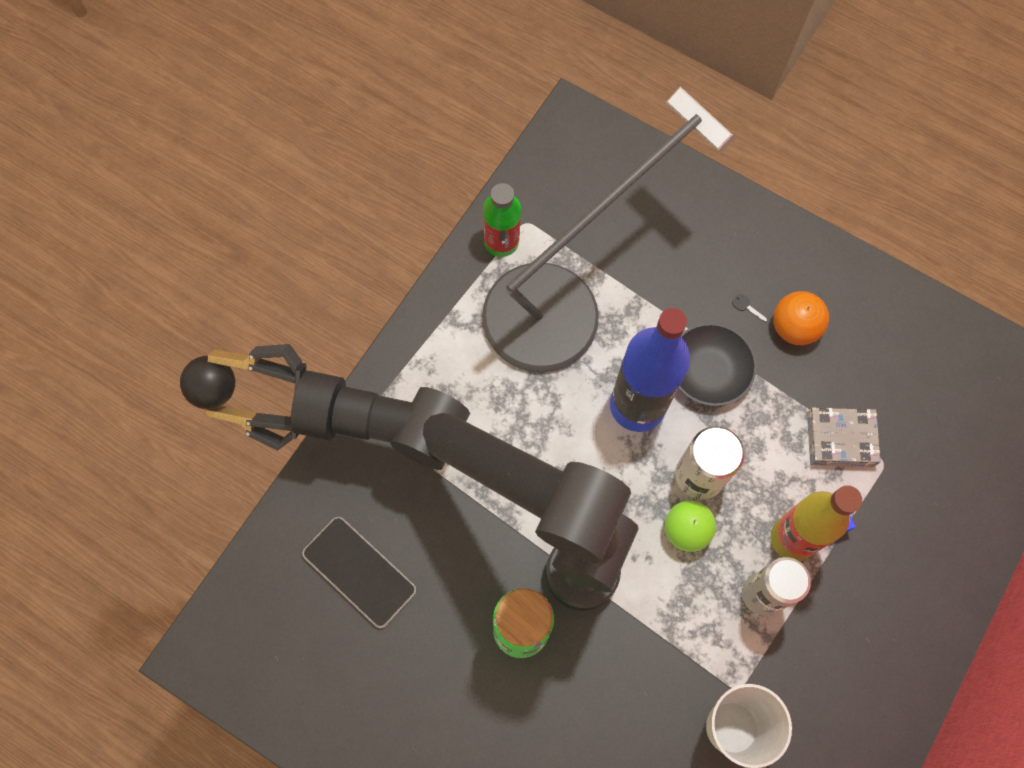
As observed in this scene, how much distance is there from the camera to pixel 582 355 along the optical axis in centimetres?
148.3

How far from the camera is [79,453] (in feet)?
7.515

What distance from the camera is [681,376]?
1283 mm

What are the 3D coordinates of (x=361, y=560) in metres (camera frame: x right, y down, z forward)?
(-0.191, 0.223, 1.392)

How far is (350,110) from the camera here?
2.563m

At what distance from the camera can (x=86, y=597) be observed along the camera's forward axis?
7.207 feet

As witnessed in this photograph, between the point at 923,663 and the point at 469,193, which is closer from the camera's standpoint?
the point at 923,663

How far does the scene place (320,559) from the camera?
1.391m

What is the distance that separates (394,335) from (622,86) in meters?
1.337

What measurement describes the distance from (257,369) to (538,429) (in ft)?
1.228

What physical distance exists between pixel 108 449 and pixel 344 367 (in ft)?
1.694

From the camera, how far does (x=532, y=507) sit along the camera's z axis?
112.0 cm

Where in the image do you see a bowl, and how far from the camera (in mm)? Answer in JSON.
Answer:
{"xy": [717, 364], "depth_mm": 1486}

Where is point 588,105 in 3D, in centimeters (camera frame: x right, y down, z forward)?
(11.3, -41.0, 161.9)

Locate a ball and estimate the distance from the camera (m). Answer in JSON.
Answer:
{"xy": [207, 383], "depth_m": 1.327}

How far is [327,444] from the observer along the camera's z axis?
1448 mm

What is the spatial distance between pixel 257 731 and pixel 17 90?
1.860 m

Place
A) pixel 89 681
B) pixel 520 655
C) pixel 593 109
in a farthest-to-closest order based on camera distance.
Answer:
pixel 89 681 → pixel 593 109 → pixel 520 655

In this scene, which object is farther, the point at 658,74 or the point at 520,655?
the point at 658,74
